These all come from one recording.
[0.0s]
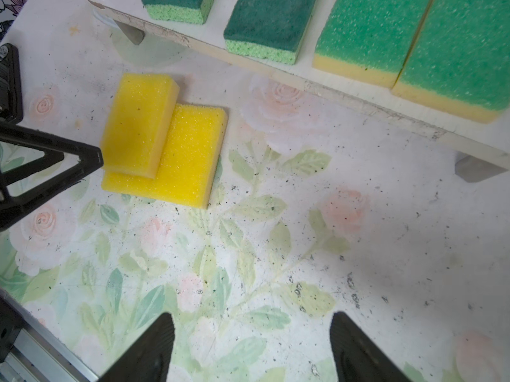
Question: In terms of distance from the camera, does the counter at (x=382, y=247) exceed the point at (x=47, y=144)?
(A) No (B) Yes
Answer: B

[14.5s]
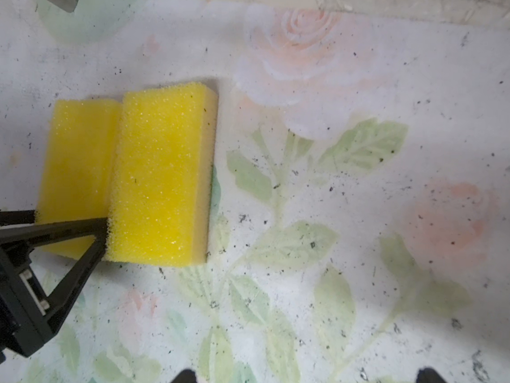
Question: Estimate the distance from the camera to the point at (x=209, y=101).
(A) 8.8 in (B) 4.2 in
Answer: A

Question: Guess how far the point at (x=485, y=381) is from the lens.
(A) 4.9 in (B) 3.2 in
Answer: A

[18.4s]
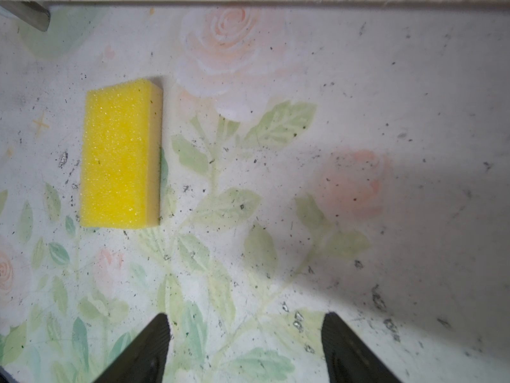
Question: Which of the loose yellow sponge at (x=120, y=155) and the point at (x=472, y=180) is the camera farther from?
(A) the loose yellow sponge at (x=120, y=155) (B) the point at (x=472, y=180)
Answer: A

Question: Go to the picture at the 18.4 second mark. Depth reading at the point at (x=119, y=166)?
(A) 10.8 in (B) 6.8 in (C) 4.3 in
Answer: B

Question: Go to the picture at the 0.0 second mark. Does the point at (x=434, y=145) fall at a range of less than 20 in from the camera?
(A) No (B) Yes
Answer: B

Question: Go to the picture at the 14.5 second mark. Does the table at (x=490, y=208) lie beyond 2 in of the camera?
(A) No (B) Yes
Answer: B

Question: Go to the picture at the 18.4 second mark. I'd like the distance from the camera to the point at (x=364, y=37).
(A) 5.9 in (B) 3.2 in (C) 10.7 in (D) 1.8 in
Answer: A

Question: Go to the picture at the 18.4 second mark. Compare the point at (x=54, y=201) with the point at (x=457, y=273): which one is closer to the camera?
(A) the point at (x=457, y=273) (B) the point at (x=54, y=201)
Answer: A

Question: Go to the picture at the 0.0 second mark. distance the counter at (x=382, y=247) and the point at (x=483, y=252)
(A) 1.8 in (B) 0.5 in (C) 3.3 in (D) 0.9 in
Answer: C

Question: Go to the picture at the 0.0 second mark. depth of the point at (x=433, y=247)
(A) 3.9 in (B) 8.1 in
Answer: B

